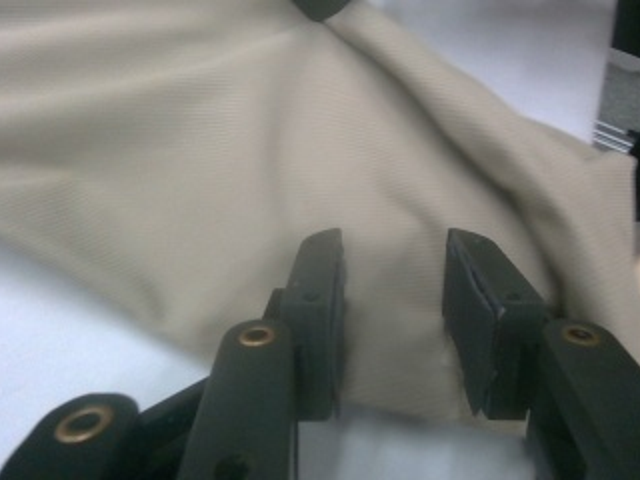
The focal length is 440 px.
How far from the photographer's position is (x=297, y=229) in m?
0.107

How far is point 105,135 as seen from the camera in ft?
0.372

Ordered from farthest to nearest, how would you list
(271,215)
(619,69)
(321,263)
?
(619,69) → (271,215) → (321,263)

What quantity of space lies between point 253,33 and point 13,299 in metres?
0.100

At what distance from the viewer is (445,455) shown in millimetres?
93

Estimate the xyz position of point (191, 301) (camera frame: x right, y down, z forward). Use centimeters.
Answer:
(-2.8, 1.3, 9.8)

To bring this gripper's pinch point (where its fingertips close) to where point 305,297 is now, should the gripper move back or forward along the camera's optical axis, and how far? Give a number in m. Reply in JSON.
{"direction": "back", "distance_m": 0.038}

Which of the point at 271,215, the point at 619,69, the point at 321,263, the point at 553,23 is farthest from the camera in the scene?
the point at 619,69

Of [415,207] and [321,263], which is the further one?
[415,207]

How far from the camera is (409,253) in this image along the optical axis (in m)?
0.101

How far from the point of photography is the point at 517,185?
10.7 centimetres

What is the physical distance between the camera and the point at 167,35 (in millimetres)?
136

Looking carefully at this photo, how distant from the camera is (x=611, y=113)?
1.187 m

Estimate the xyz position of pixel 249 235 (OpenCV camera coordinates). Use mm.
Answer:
(-17, -1, 104)

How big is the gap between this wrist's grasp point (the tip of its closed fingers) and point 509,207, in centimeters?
3.7

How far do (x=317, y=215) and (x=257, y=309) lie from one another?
0.028m

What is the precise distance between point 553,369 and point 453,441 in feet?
0.138

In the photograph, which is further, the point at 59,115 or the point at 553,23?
the point at 553,23

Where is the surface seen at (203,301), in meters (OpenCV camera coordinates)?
(-0.026, 0.013, 0.098)

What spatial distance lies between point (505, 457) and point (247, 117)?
0.107m

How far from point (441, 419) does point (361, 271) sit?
0.119 ft

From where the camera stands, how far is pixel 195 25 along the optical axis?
13.9 cm

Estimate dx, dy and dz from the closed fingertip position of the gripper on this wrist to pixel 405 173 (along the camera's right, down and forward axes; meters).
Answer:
(0.005, -0.026, 0.003)

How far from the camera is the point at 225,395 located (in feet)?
0.188

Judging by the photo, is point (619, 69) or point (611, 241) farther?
point (619, 69)

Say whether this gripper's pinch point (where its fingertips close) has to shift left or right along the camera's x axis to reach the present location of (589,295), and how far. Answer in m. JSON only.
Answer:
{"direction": "right", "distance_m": 0.044}

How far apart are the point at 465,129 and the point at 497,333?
6.3cm
